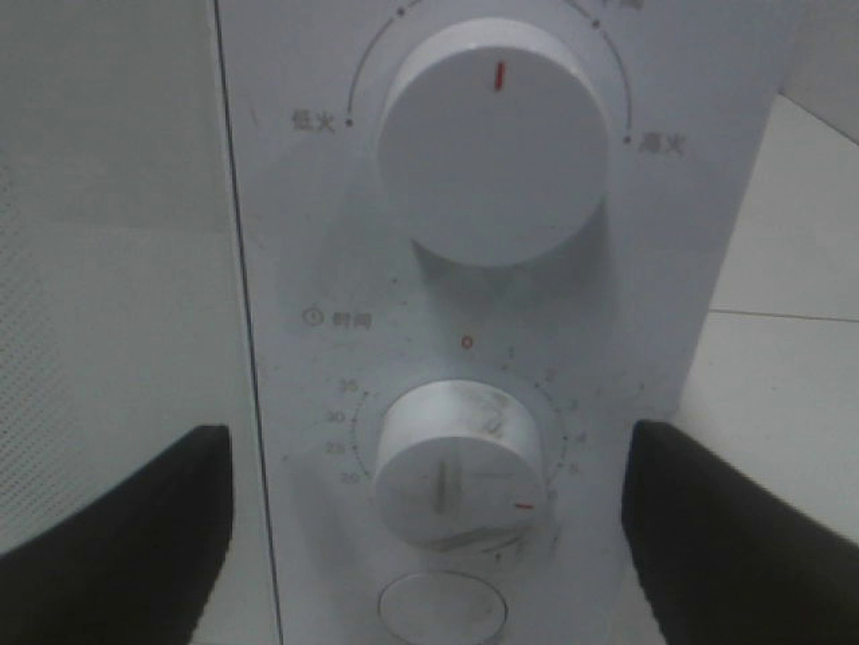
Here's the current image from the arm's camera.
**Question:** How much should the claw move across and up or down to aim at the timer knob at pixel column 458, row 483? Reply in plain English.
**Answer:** In its own frame, the gripper should go toward the timer knob at pixel column 458, row 483 by 0.006 metres right and 0.013 metres down.

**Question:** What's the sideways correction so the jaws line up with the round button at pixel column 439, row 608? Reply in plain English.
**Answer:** The off-center distance of the round button at pixel column 439, row 608 from the gripper centerline is 0.004 metres right.

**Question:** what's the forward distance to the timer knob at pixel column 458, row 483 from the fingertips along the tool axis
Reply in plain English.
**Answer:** In the pointing direction, the distance still to close between the jaws and the timer knob at pixel column 458, row 483 is 0.015 metres.

